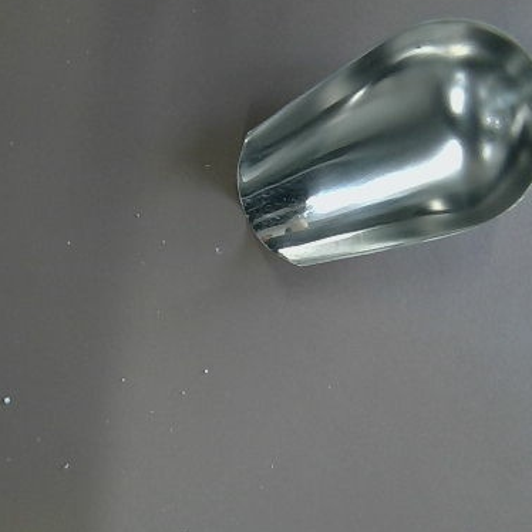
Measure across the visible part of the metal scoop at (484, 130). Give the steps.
Actual span ~ 9.2 cm
Edge pixels: (434, 21), (516, 201)
Span in the image = sqrt((516 - 434)**2 + (201 - 21)**2) = 198 px
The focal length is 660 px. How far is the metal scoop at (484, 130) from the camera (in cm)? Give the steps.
Distance from the camera = focal length * actual span / span in the image = 660 * 9.2 / 198 = 30.7 cm
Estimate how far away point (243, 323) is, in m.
0.34
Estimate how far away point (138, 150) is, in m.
0.34
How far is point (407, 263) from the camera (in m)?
0.35
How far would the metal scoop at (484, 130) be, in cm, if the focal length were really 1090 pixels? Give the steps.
Distance from the camera = focal length * actual span / span in the image = 1090 * 9.2 / 198 = 50.6 cm
